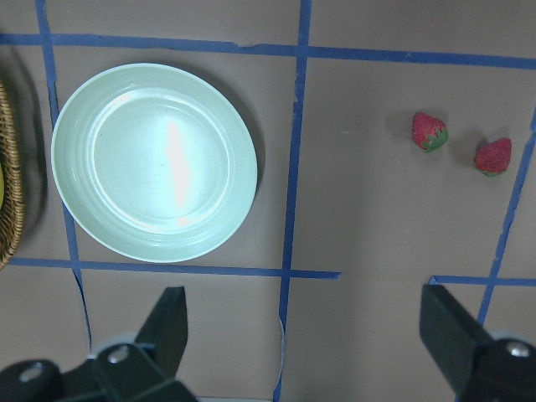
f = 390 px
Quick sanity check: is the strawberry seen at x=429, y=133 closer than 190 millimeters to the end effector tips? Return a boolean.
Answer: false
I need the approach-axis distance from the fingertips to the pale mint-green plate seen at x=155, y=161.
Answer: The pale mint-green plate is 245 millimeters ahead.
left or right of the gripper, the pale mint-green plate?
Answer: For the pale mint-green plate, it's left.
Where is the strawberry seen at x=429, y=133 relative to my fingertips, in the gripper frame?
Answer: You'd move 128 millimeters to the right, 56 millimeters up and 225 millimeters forward.
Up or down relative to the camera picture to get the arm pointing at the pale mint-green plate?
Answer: Move up in the image.
